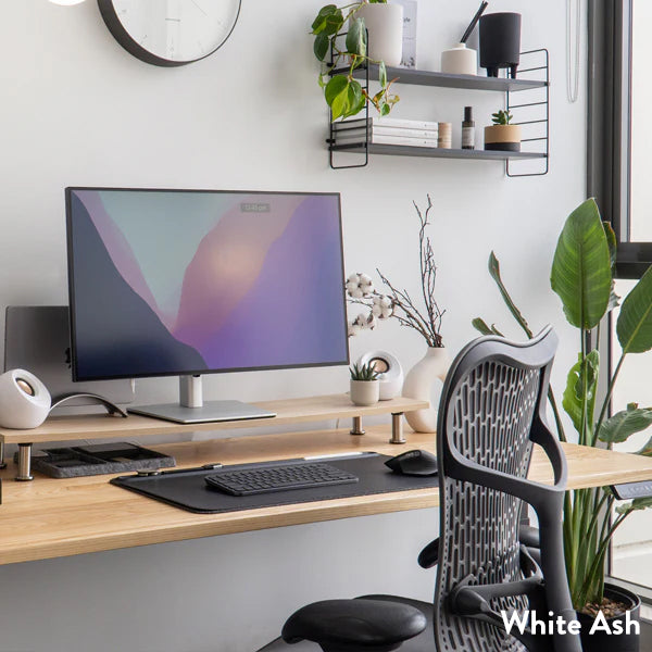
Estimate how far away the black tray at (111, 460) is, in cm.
212.9
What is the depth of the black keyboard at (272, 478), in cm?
195.4
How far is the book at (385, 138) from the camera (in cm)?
265.7
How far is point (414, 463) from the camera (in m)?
2.082
